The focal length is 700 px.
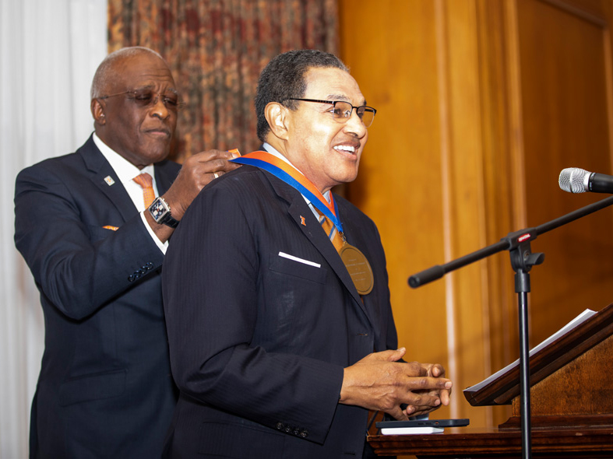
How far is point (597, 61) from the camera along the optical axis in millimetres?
4486

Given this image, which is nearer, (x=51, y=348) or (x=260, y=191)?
(x=260, y=191)

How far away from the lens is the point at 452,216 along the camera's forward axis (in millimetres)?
3640

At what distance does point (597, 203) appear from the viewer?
4.89 ft

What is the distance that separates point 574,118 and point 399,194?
1.25 metres

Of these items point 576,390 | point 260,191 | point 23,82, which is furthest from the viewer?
point 23,82

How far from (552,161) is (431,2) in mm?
1138

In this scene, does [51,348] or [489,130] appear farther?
[489,130]

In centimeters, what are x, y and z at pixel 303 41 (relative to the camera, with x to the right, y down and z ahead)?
(-2, -104, 386)

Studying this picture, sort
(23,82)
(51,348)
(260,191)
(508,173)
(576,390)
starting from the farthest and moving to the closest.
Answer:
(508,173) → (23,82) → (51,348) → (260,191) → (576,390)

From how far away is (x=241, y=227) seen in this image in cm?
169

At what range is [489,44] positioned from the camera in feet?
12.2

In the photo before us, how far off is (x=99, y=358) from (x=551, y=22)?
3293mm

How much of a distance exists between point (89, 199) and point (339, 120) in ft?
3.15

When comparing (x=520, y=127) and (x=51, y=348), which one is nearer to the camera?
(x=51, y=348)

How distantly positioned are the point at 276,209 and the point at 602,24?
3649 mm

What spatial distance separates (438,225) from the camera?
369cm

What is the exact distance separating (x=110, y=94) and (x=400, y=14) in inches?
76.5

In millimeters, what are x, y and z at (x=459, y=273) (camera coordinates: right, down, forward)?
(807, 231, 3659)

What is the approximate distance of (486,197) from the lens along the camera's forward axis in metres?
3.64

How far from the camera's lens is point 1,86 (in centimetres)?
309

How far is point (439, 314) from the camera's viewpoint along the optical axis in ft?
12.1

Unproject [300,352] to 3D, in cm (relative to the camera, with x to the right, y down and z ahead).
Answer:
(-2, 30, 170)
